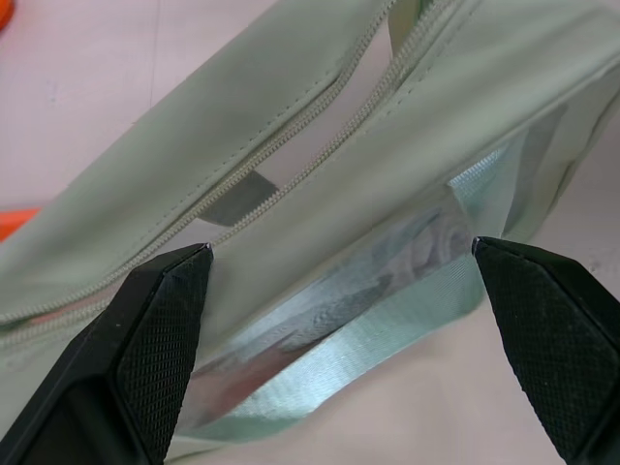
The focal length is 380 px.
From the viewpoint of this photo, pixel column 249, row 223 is 100 mm away.
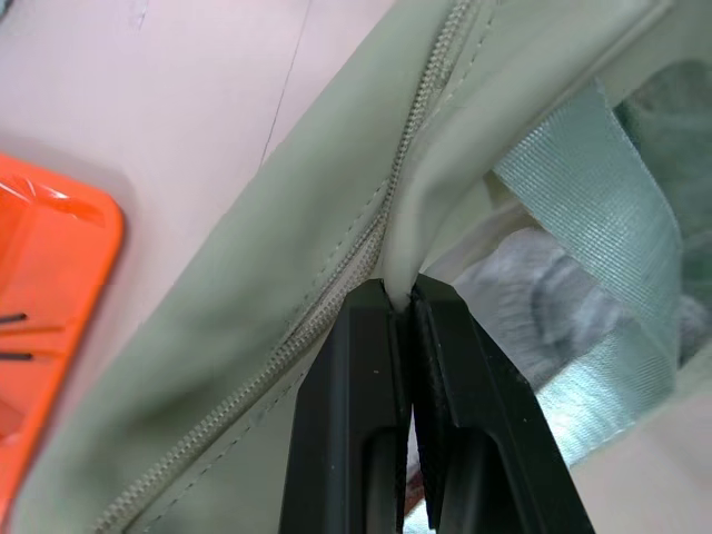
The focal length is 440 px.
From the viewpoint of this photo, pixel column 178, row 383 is 91 mm away.
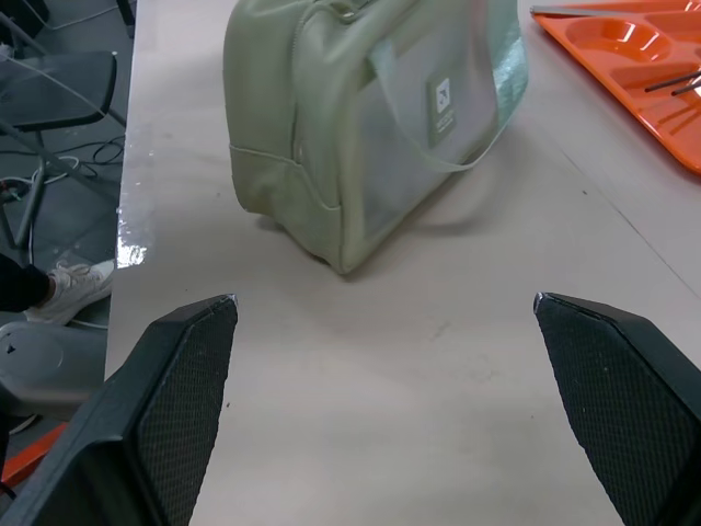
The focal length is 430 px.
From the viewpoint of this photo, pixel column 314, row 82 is 206 mm away.
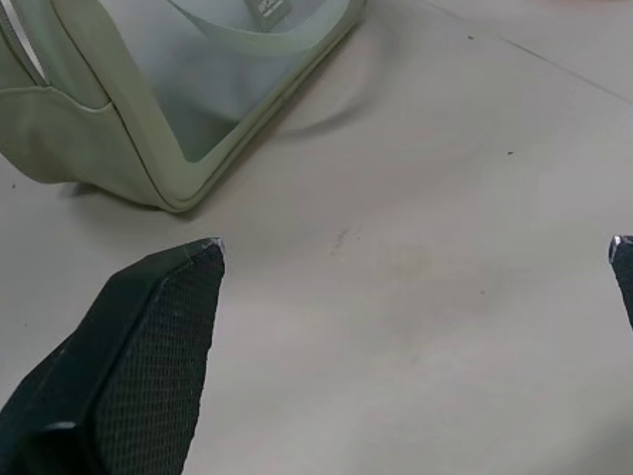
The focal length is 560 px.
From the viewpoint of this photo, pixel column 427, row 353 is 212 mm away.
